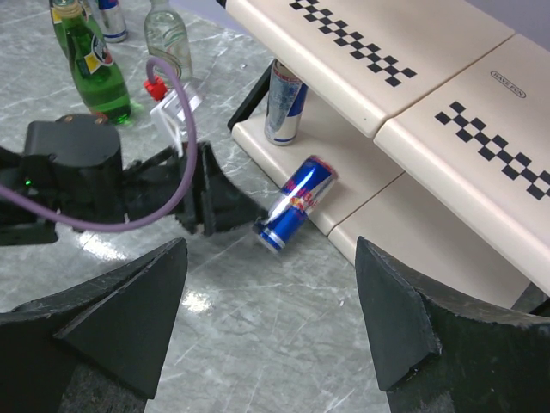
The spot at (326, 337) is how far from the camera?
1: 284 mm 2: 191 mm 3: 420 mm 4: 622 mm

3

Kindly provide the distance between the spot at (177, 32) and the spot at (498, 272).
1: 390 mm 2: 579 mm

2

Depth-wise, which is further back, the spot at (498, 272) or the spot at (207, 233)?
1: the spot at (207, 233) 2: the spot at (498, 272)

2

